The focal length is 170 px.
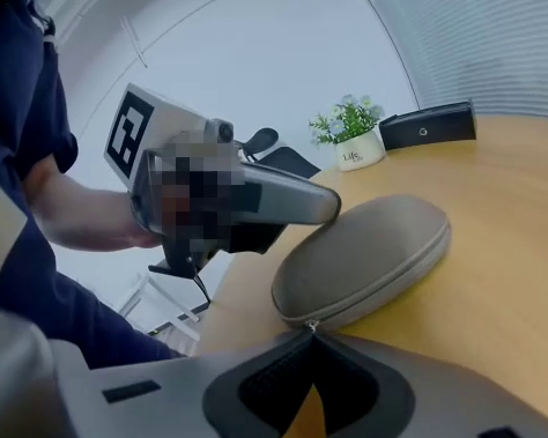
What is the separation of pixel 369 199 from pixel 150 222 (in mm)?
278

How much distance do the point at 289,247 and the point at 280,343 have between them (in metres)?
0.199

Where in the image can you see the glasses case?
(368, 257)

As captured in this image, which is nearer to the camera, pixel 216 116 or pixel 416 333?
pixel 416 333

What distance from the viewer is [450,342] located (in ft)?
0.173

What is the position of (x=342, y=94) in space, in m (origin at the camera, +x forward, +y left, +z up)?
(0.947, -0.387, 0.801)

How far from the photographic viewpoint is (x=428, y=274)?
0.099m

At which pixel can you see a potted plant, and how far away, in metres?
[350,138], 0.388 metres

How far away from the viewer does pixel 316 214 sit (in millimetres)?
116

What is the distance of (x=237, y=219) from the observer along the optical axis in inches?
4.70

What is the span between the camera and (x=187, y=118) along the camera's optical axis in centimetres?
13.1

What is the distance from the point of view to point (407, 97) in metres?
0.804

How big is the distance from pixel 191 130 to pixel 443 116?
47.6cm

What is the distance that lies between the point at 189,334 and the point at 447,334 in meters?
2.176

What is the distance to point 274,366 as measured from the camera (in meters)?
0.060

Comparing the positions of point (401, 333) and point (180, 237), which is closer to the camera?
point (401, 333)

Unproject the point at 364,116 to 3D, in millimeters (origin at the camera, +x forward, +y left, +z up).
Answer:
(337, -189, 239)

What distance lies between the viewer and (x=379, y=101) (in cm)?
90.6

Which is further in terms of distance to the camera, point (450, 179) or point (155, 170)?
point (450, 179)
